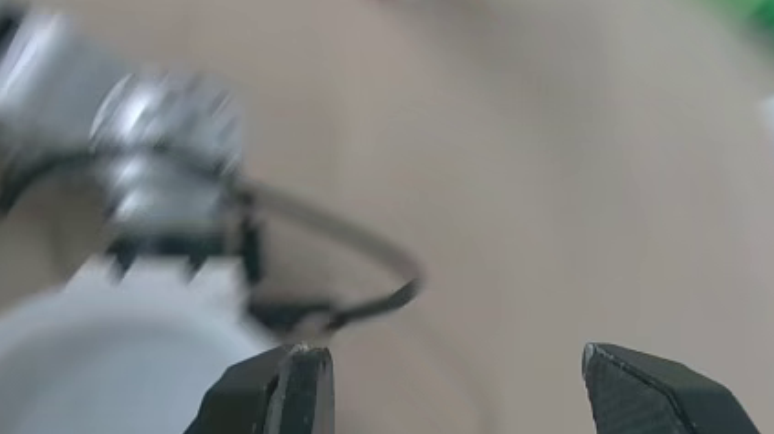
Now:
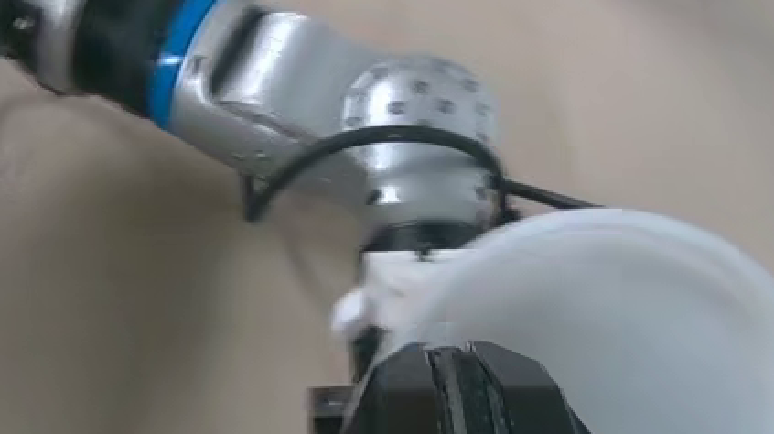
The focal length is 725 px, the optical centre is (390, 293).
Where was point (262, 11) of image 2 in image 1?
[18, 15]
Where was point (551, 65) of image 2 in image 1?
[333, 78]
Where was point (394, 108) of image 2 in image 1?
[142, 122]
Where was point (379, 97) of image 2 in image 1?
[129, 110]
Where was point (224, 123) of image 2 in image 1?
out of view
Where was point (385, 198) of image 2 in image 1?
[125, 207]
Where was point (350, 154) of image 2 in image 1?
[96, 163]
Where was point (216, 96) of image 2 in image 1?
out of view
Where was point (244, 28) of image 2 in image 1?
out of view
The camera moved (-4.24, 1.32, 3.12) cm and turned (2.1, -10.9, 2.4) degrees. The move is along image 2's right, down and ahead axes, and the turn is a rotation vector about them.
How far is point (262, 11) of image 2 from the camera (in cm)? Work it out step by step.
In image 1: (18, 15)
Lens distortion: small
Without the rotation = (18, 15) rotated by (-2.1, 10.9, -2.4) degrees = (172, 76)
Parallax in x = 172 - 262 = -90 px
Pixels from centre = 172 - 390 = -218 px
Depth = (focal length * move right - pixels from centre * move ahead) / parallax = (725 * (-4.24) - (-218) * 3.12) / (-90) = (-3074 - (-680.16)) / (-90) = -2393.84 / (-90) = 26.6 cm
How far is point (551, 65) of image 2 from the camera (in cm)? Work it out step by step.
In image 1: (333, 78)
Lens distortion: small
Without the rotation = (333, 78) rotated by (-2.1, 10.9, -2.4) degrees = (463, 106)
Parallax in x = 463 - 551 = -88 px
Pixels from centre = 463 - 390 = 73 px
Depth = (focal length * move right - pixels from centre * move ahead) / parallax = (725 * (-4.24) - 73 * 3.12) / (-88) = (-3074 - 227.76) / (-88) = -3301.76 / (-88) = 37.5 cm
